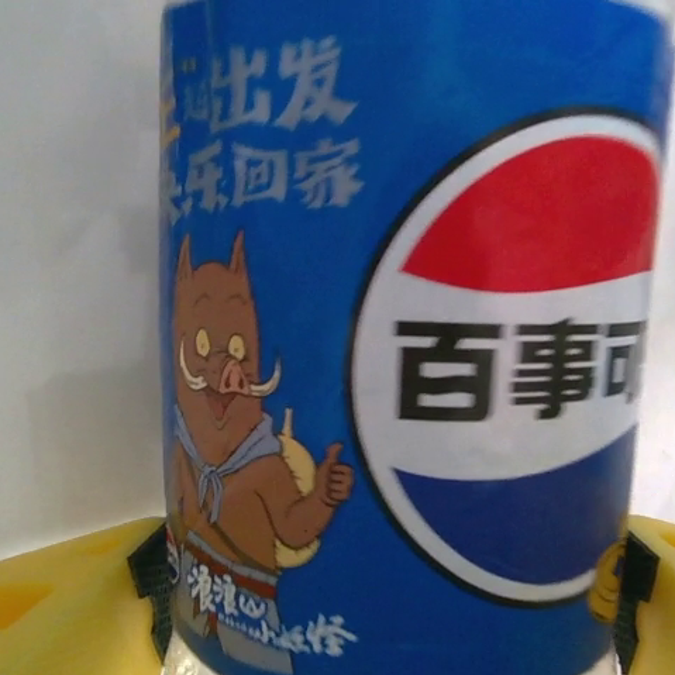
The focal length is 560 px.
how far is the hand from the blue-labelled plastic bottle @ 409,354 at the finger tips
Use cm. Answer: 4.9 cm
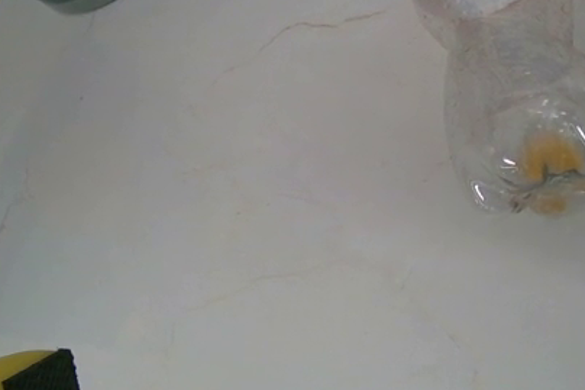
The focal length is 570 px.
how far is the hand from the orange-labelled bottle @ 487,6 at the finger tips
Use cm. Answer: 19.3 cm
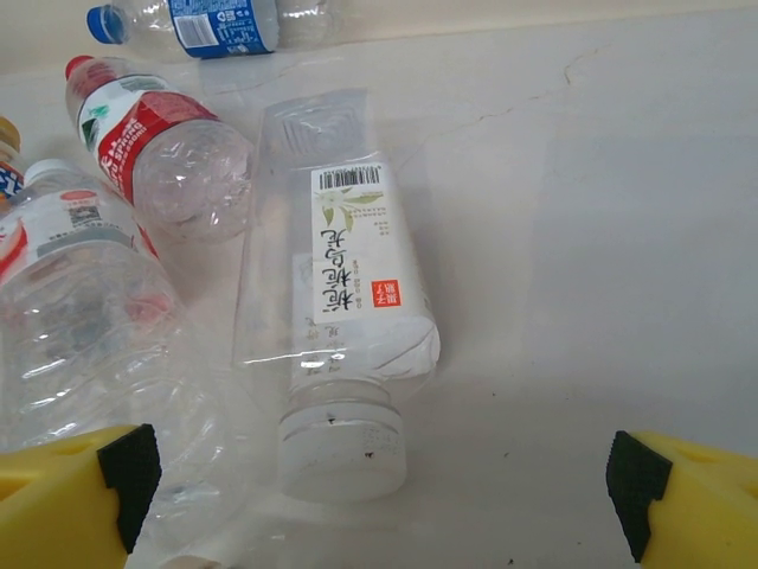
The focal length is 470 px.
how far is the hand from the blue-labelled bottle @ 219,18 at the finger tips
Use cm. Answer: 40.1 cm
